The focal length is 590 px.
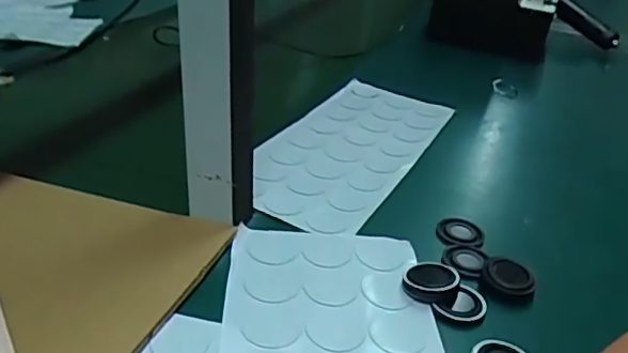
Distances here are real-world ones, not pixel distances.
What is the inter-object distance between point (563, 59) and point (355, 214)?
26.72 inches

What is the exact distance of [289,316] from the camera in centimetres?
39.3

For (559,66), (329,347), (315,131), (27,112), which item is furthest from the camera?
(559,66)

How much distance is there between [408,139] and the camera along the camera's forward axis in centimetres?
64.4

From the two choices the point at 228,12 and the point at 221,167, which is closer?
the point at 228,12

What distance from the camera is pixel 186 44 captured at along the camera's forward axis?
40.5cm

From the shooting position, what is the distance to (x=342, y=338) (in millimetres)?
380

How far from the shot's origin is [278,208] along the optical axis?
19.58 inches

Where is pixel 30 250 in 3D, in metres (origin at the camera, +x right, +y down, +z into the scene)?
(-0.202, 0.053, 0.423)

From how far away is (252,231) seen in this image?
463 mm

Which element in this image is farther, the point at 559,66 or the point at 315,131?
the point at 559,66

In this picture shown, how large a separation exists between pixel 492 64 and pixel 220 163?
0.65 meters

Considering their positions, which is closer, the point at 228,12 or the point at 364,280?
the point at 228,12

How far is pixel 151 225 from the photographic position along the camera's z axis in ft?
1.49

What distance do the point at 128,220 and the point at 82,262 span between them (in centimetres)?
5.2

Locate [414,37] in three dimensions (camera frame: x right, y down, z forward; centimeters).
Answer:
(16.3, -22.4, 96.0)

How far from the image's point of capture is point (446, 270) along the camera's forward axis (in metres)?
0.43

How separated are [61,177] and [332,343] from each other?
0.58m

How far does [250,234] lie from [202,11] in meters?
0.17

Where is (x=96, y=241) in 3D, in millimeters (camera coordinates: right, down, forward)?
(-158, 47, 432)

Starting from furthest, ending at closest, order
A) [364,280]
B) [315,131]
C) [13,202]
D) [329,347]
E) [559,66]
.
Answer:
1. [559,66]
2. [315,131]
3. [13,202]
4. [364,280]
5. [329,347]

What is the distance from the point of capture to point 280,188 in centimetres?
52.9

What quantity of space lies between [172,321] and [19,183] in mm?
220
